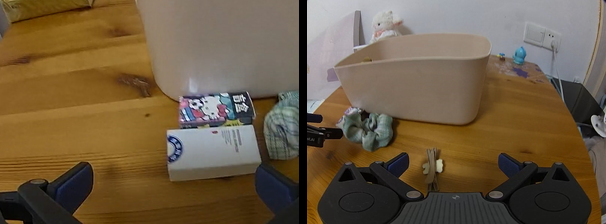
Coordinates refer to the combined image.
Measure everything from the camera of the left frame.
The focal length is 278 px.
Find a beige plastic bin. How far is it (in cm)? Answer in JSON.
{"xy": [267, 6], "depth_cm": 14.1}
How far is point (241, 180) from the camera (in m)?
0.175
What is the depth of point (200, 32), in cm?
15.5
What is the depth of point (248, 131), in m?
0.182
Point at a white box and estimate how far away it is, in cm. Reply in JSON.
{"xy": [212, 153], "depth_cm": 17.5}
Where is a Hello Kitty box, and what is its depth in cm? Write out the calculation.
Pixel: (216, 109)
Endpoints: (179, 112), (253, 108)
Size in the image = sqrt((253 - 179)**2 + (112 - 108)**2) = 74 px
Physical size ~ 5.2 cm
Distance = focal length * physical size / size in the image = 278 * 5.2 / 74 = 19.5 cm
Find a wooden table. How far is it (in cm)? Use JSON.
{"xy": [56, 88], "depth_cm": 24.8}
